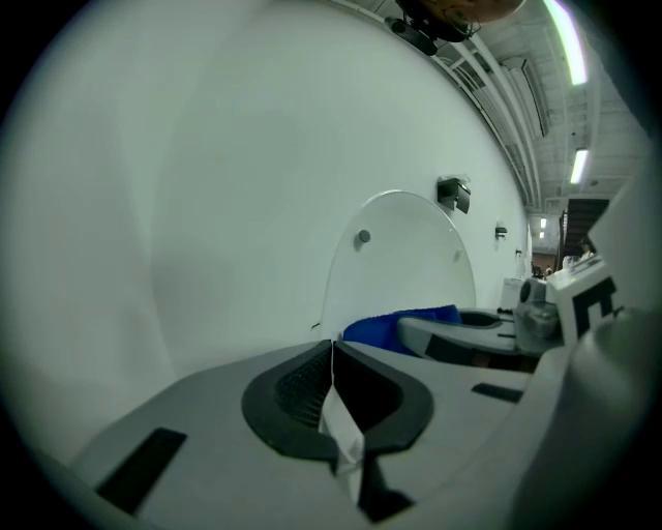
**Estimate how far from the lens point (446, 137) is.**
Approximately 0.649 metres.

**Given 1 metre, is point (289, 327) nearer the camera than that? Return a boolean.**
True

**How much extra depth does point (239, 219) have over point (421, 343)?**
Approximately 0.262 metres.

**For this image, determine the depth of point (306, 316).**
Approximately 0.475 metres.

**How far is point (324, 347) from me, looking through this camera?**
Approximately 0.095 metres.

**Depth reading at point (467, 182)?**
Approximately 0.570 metres.

